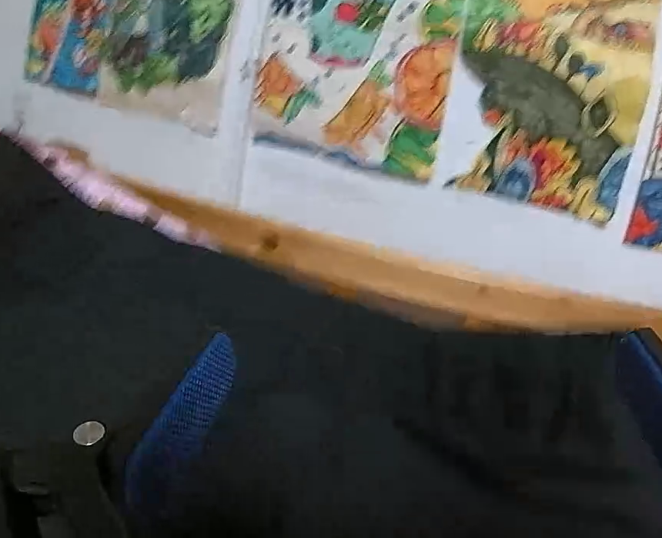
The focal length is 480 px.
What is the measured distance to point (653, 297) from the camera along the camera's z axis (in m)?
0.57

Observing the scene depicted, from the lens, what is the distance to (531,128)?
0.55 meters

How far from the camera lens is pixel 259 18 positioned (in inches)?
23.26

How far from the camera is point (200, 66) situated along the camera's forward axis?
2.095 feet

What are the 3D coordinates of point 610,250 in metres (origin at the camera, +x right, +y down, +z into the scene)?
(0.373, -0.016, 0.567)

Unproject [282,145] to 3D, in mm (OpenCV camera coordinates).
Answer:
(-69, -167, 644)

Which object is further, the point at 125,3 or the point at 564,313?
the point at 125,3

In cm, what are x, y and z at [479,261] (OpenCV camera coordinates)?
(19.8, -0.8, 62.3)

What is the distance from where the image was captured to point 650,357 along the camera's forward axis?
8.7 centimetres

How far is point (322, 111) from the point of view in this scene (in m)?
0.61

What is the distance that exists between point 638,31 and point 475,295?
1.322 ft

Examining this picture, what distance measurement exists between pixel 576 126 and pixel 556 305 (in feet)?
0.75

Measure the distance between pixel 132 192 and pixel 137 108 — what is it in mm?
135

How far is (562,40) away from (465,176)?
218 mm

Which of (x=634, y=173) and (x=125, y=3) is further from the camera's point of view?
(x=125, y=3)

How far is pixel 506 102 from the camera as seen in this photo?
0.54m

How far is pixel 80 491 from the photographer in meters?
0.06

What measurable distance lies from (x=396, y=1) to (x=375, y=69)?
9.5cm

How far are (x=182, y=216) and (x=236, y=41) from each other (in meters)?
0.26

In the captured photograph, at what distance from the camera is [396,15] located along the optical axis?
54.1cm
